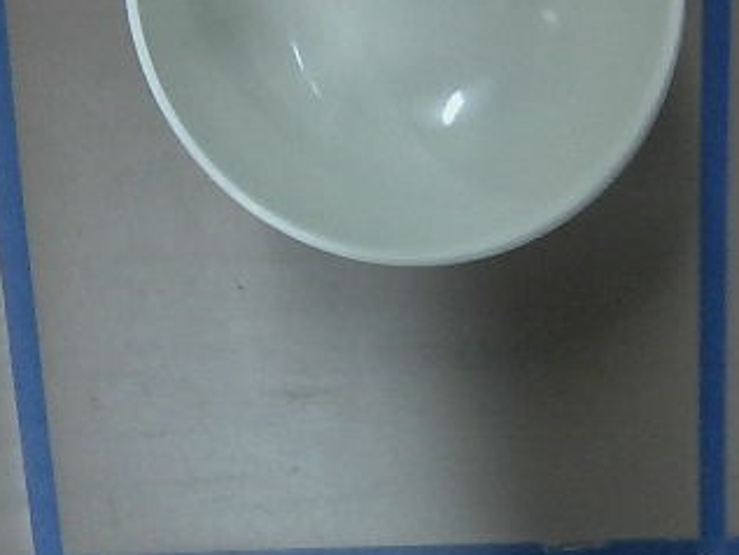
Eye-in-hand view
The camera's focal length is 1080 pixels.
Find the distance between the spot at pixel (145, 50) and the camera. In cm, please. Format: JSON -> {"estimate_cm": 30.3}
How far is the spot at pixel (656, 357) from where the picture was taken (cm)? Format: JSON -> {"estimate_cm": 38.0}
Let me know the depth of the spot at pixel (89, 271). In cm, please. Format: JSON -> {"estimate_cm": 38.8}
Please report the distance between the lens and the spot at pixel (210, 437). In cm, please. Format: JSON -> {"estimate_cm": 39.7}
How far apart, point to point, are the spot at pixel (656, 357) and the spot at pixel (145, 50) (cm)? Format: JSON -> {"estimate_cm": 20.2}
